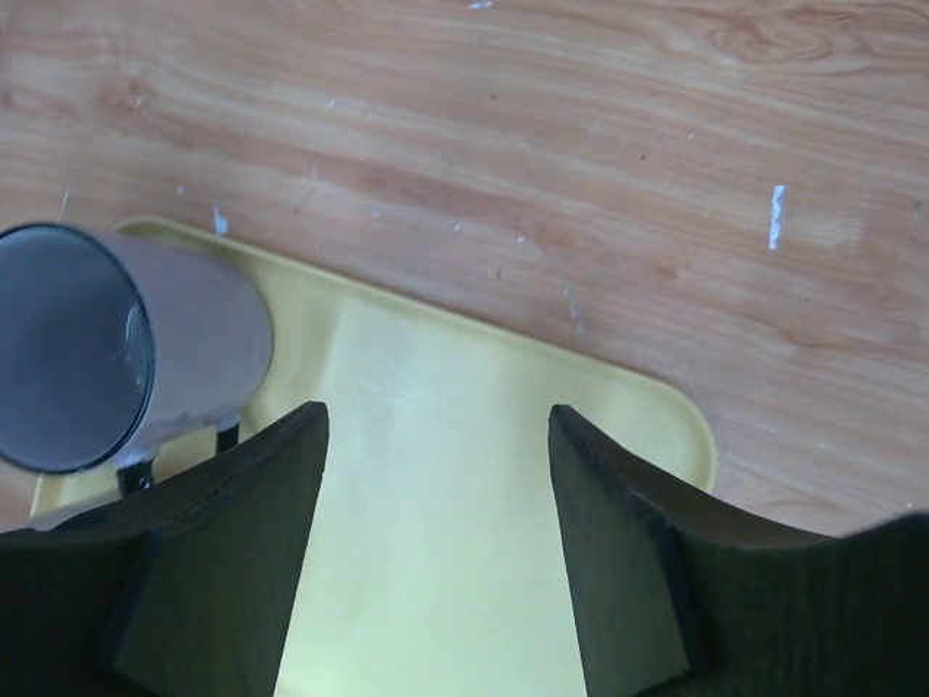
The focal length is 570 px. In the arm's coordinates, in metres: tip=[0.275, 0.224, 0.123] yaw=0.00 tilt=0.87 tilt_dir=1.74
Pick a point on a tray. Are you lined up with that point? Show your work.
Tray: pixel (433, 594)
Going straight down, the gripper lands at: (491, 385)
Offset right in the picture ≈ -0.028 m
Offset up in the picture ≈ -0.099 m
Picture right, in the arm's axes = (cos(yaw), sin(yaw)) = (cos(0.00), sin(0.00)) = (1.000, 0.000)
Picture up, in the arm's axes = (-sin(yaw), cos(yaw)) = (0.000, 1.000)
Move = offset right * picture right + offset up * picture up = -0.028 * (1.000, 0.000) + (-0.099) * (0.000, 1.000) = (-0.028, -0.099) m
New position = tip + move = (0.275, 0.224) + (-0.028, -0.099) = (0.247, 0.125) m
Length of the move = sqrt((-0.028)^2 + (-0.099)^2) = 0.103 m
Lined up (within 0.02 m)? 0.103 >= 0.02, so no
